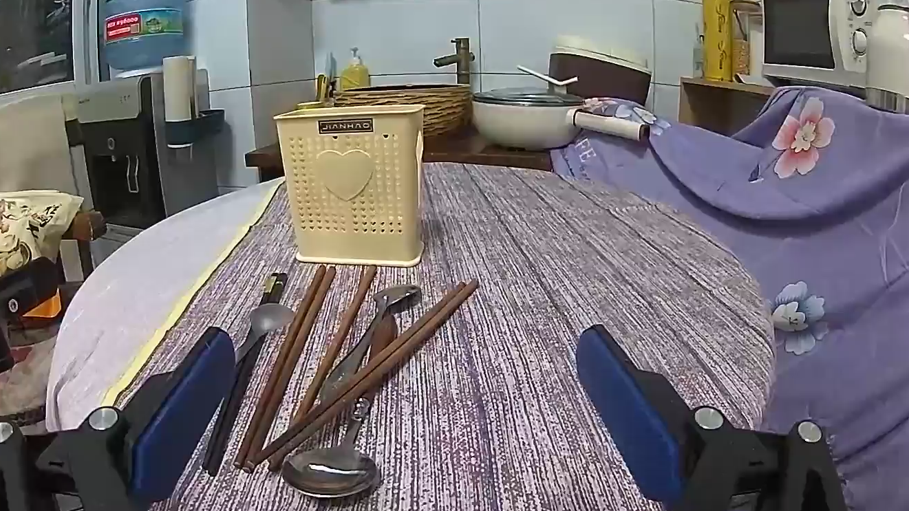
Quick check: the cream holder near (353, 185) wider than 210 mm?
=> No
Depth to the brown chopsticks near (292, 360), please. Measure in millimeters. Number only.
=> 278
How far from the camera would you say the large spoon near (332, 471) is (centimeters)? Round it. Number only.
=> 17
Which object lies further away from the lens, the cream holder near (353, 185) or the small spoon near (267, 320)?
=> cream holder
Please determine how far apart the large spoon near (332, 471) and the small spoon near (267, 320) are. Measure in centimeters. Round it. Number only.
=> 18
